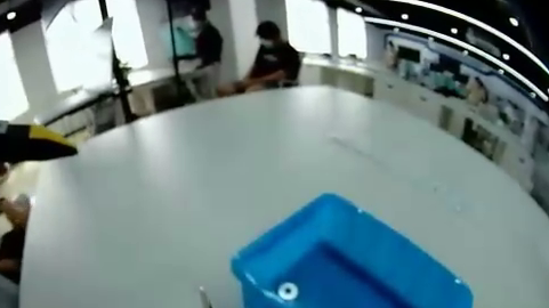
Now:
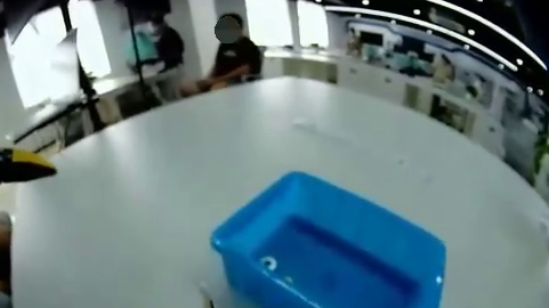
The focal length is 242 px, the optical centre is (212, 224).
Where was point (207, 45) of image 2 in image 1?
[245, 45]
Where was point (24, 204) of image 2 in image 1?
[45, 190]
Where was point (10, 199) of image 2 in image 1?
[32, 182]
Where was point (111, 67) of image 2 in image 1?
[148, 59]
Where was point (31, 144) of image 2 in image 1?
[60, 128]
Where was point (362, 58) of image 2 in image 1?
[399, 74]
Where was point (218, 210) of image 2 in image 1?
[244, 224]
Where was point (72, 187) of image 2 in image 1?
[97, 180]
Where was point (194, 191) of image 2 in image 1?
[221, 199]
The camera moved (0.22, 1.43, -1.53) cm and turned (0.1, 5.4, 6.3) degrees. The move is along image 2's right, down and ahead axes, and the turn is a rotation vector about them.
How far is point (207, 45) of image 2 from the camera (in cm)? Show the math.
Same point in image 1: (245, 45)
Lens distortion: too large to triangulate
Depth ≈ 275.8 cm
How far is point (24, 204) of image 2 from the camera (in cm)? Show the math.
Same point in image 1: (45, 190)
Lens distortion: too large to triangulate
Depth ≈ 38.7 cm
